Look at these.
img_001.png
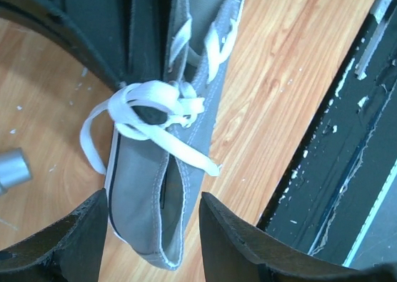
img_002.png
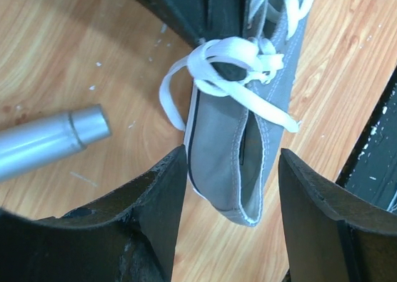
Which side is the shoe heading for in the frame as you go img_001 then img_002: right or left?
right
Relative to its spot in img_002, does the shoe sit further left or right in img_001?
left
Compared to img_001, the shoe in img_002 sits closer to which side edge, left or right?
right
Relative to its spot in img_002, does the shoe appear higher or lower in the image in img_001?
lower
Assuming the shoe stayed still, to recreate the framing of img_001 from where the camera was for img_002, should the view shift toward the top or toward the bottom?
toward the top
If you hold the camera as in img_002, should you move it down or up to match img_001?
up
